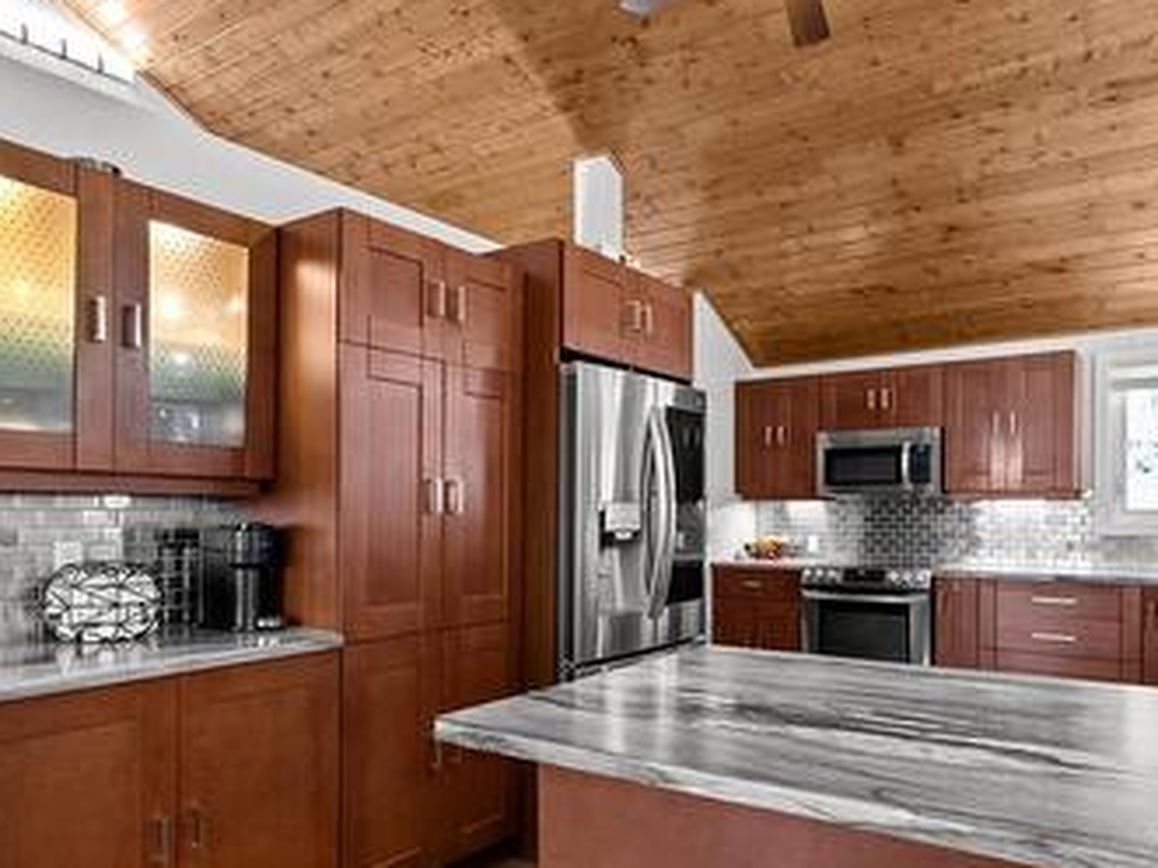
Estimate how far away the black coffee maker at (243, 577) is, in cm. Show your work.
Edges: (243, 520), (243, 634)
Physical size: about 33.3 cm
Size in the image = 634 - 520 = 114 px
Focal length: about 870 px
Depth = focal length * physical size / size in the image = 870 * 33.3 / 114 = 254.1 cm
